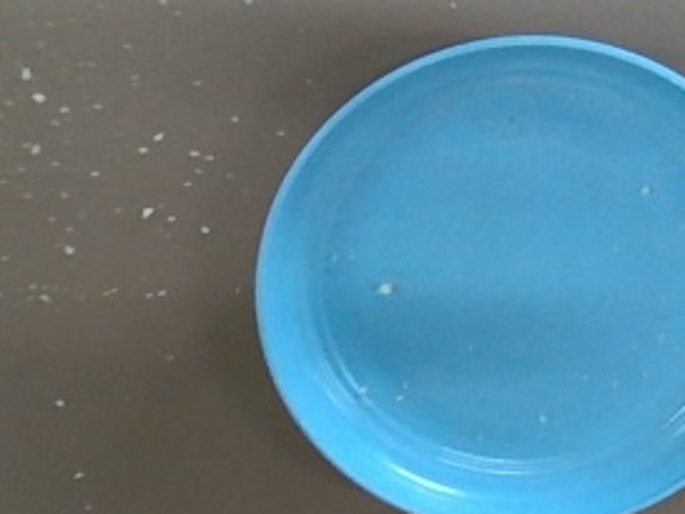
Q: Range to the point at (653, 389) in centimetres?
A: 37.4 cm
Q: Range to the point at (254, 33) in centimetres?
A: 35.6 cm
Q: Range to the point at (631, 89) in centimetres?
A: 32.9 cm
Q: Range to the point at (605, 154) in centimetres?
A: 34.5 cm
Q: Range to the point at (530, 151) in centimetres?
A: 34.9 cm
Q: Range to the point at (626, 254) in centimetres?
A: 35.8 cm
Q: Give me the range from the camera to the point at (618, 249). In centimetres, please.
A: 35.8 cm
